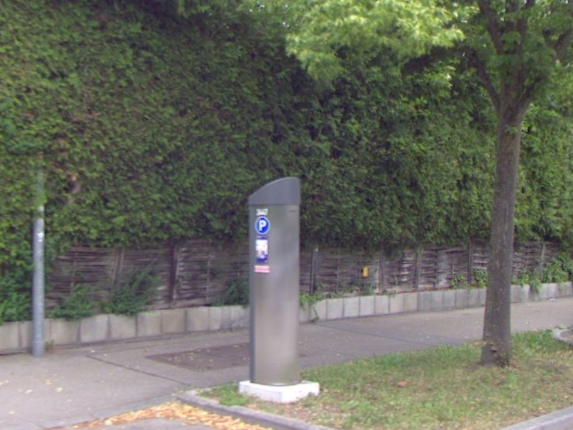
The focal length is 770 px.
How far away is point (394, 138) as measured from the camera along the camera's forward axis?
12.2 metres

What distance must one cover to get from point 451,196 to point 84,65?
7.42 metres

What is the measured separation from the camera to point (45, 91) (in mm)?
7962

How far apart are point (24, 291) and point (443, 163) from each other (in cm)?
751

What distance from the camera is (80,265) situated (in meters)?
8.85

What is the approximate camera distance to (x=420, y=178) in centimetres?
1294

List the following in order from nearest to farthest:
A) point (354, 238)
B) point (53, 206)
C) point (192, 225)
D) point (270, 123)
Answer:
point (53, 206) → point (192, 225) → point (270, 123) → point (354, 238)

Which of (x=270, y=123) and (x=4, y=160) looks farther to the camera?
(x=270, y=123)

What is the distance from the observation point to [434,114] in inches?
511

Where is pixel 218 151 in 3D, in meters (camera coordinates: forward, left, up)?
(9.74, 0.88, 0.78)

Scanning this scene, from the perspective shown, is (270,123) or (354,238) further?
(354,238)

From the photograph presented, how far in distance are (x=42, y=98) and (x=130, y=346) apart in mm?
2912

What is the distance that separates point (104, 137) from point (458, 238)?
26.9ft

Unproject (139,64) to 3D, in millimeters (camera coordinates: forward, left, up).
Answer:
(8679, 1689, 1660)

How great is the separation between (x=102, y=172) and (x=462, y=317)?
22.1ft

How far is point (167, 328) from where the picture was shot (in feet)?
31.8

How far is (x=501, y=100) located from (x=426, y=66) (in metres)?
4.18

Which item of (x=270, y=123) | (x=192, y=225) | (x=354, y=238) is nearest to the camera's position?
(x=192, y=225)

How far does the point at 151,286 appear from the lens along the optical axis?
9.46 meters

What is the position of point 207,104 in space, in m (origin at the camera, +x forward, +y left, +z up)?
(9.47, 0.99, 1.31)

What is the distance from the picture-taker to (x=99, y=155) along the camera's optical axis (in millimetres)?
8504

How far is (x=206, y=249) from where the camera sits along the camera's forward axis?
10.5 m
